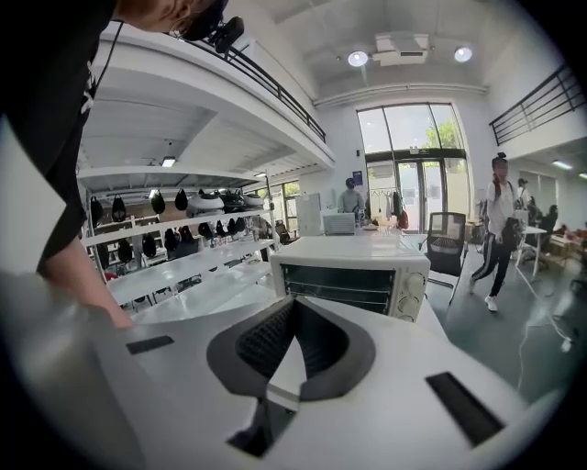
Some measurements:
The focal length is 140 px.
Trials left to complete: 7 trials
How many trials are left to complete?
There are 7 trials left to complete.

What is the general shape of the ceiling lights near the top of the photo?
Round

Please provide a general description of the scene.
The photo shows a bright, high-ceilinged indoor workspace seen through a wide-angle lens, with a gripper in the foreground and a white toaster oven just beyond it. White shelves holding many dark items stand on the left, while tall windows and glass doors are at the back. Several people are present, including one leaning in close at the left and one walking on the right.

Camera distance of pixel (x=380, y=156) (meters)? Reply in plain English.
In camera coordinates, pixel (x=380, y=156) has a depth of 3.88 m.

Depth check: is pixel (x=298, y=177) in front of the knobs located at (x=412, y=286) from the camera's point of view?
Nope.

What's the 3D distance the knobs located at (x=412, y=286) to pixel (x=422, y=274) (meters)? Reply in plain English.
The distance of the knobs located at (x=412, y=286) from pixel (x=422, y=274) is about 0.04 m.

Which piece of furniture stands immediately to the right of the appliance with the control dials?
A black-backed office chair stands immediately to the right of the appliance.

